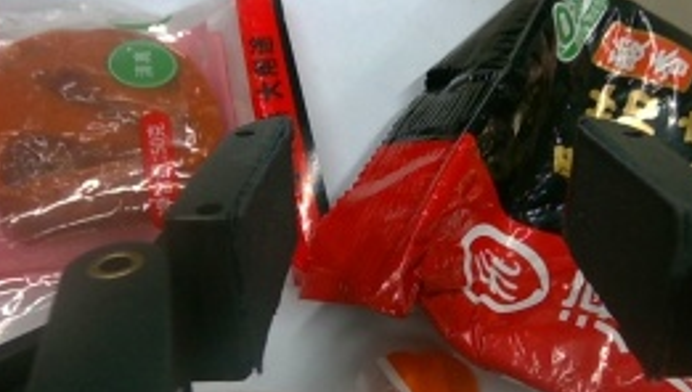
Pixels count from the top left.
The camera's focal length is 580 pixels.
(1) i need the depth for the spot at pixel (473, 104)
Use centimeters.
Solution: about 15.5 centimeters
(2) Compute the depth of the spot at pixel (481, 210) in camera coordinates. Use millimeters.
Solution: about 145 millimeters
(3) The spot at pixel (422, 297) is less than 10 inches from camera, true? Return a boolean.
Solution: true
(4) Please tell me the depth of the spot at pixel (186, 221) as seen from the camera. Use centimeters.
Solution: about 8.1 centimeters
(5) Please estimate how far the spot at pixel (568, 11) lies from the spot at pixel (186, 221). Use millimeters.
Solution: about 150 millimeters
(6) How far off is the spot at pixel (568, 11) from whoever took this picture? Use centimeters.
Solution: about 17.9 centimeters
